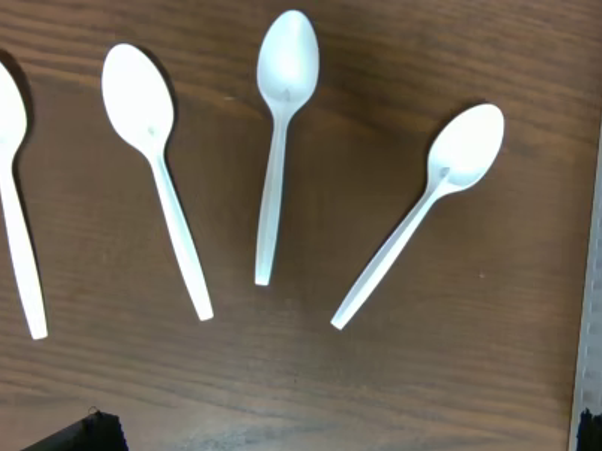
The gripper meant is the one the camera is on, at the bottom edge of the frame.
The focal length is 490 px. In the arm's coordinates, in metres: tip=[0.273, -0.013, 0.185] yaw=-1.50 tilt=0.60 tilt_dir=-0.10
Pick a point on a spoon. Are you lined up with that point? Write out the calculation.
Spoon: pixel (466, 147)
Spot straight below the gripper: (304, 371)
Gap right in the image ≈ 0.098 m
Gap up in the image ≈ 0.139 m
Image right, in the arm's axes = (cos(yaw), sin(yaw)) = (cos(-1.50), sin(-1.50)) = (0.071, -0.997)
Image up, in the arm's axes = (-sin(yaw), cos(yaw)) = (0.997, 0.071)
Move = gap right × image right + gap up × image up = 0.098 × (0.071, -0.997) + 0.139 × (0.997, 0.071) = (0.146, -0.088) m
New position = tip + move = (0.273, -0.013) + (0.146, -0.088) = (0.419, -0.101) m
Length of the move = √(0.146² + (-0.088)²) = 0.170 m
Lined up (within 0.02 m)? 0.170 ≥ 0.02, so no
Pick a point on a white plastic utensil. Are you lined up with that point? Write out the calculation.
White plastic utensil: pixel (138, 102)
Spot straight below the gripper: (304, 371)
Gap right in the image ≈ -0.104 m
Gap up in the image ≈ 0.158 m
Image right, in the arm's axes = (cos(yaw), sin(yaw)) = (cos(-1.50), sin(-1.50)) = (0.071, -0.997)
Image up, in the arm's axes = (-sin(yaw), cos(yaw)) = (0.997, 0.071)
Move = gap right × image right + gap up × image up = -0.104 × (0.071, -0.997) + 0.158 × (0.997, 0.071) = (0.150, 0.115) m
New position = tip + move = (0.273, -0.013) + (0.150, 0.115) = (0.423, 0.102) m
Length of the move = √(0.150² + 0.115²) = 0.189 m
Lined up (within 0.02 m)? 0.189 ≥ 0.02, so no
